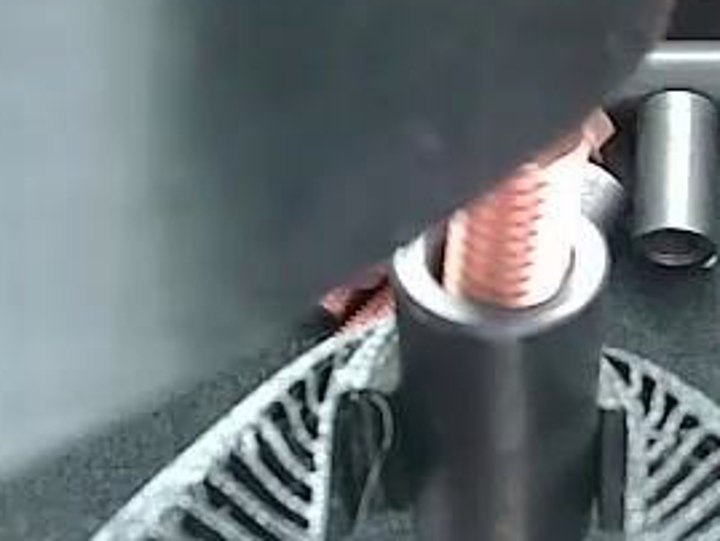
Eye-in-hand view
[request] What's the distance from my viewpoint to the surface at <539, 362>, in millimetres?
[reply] 112 millimeters
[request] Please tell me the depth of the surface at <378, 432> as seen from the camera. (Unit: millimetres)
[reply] 121 millimeters
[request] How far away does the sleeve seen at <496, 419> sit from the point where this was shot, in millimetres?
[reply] 116 millimeters
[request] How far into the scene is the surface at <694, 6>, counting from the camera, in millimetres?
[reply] 286 millimeters
